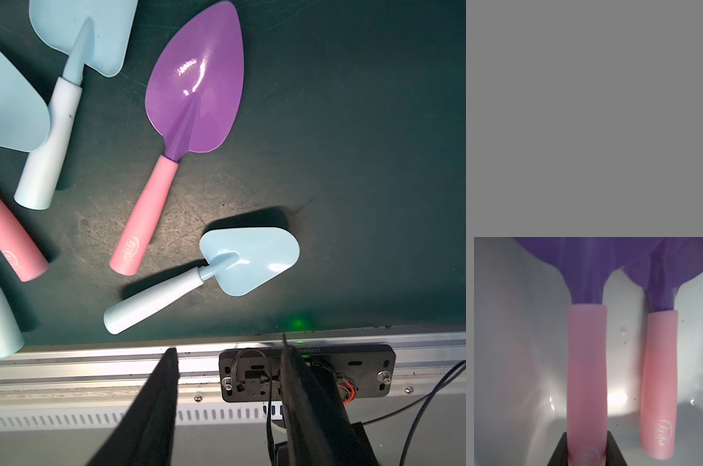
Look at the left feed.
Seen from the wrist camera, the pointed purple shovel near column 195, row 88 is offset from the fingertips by 2.5cm to the left.
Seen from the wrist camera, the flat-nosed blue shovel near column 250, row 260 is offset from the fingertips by 2.2cm to the right.
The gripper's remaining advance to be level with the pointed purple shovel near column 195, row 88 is 16.6cm.
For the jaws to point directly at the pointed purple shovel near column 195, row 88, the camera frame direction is up.
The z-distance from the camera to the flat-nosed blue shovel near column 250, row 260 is 25.2cm.
